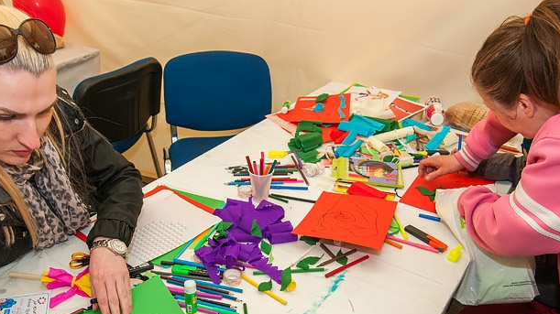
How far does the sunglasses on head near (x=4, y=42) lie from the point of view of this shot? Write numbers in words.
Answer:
Eighty-three centimetres
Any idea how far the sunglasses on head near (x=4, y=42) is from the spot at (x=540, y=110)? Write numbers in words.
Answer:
Eighty centimetres
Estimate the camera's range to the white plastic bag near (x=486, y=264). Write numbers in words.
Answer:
One hundred one centimetres
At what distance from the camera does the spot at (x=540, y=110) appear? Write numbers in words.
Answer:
Eighty-seven centimetres
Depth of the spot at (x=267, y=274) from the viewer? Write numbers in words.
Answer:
Ninety-seven centimetres
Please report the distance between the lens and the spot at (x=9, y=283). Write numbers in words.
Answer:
Ninety-six centimetres
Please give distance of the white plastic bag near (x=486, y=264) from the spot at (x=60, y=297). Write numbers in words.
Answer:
Seventy-three centimetres
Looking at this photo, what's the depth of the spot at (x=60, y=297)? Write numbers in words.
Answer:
Ninety-two centimetres
